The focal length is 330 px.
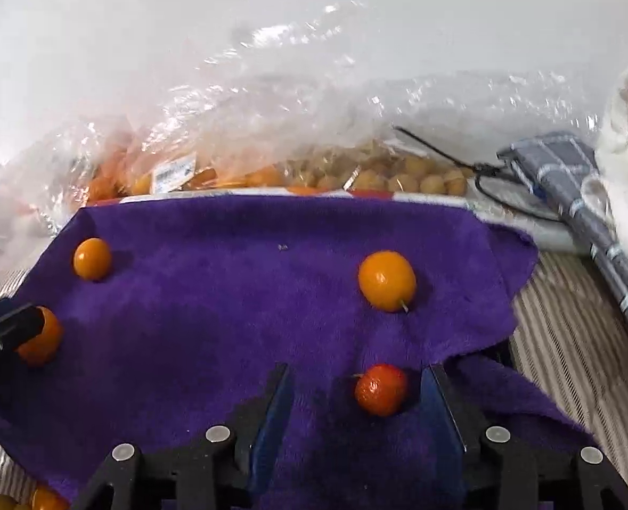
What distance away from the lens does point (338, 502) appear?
0.333 ft

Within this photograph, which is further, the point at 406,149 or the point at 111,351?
the point at 406,149

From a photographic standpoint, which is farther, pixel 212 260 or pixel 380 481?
pixel 212 260

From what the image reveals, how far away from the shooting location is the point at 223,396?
0.14m

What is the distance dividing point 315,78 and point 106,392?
293 mm

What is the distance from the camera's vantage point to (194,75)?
1.029 feet

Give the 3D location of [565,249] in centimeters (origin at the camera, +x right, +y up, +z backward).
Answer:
(19.8, 0.9, -20.6)

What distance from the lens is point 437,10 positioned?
252mm

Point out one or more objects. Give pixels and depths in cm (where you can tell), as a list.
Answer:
- small reddish fruit (381, 389): 12.2 cm
- orange (42, 338)

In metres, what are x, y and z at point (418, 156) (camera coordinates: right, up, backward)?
(0.089, 0.088, -0.269)

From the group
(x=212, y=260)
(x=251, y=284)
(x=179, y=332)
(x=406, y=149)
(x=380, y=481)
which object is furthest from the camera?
(x=406, y=149)

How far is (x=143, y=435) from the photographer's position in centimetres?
12.9

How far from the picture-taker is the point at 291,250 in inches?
8.84

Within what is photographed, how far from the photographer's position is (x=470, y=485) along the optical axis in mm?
53

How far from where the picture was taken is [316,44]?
0.825ft

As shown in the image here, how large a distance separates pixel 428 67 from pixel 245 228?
21.6cm

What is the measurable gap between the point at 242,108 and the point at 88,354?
0.25 metres

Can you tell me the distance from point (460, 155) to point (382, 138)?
80mm
